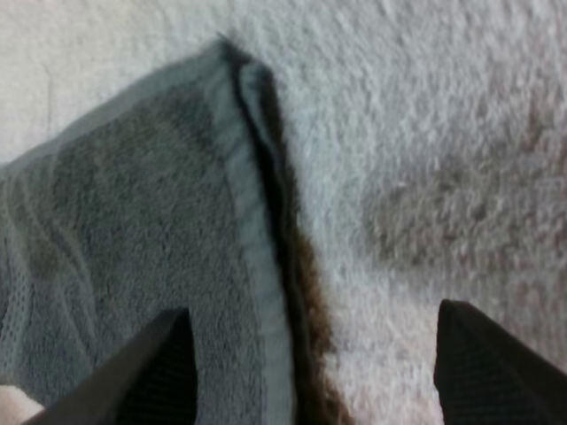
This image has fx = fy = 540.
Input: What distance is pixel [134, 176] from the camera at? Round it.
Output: 22 centimetres
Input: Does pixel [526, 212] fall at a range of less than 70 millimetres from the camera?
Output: no
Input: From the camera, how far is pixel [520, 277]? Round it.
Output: 12 centimetres
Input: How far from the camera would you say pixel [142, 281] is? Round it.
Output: 24 centimetres
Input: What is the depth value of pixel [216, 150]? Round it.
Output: 18 centimetres
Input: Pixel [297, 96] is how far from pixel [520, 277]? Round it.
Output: 8 centimetres
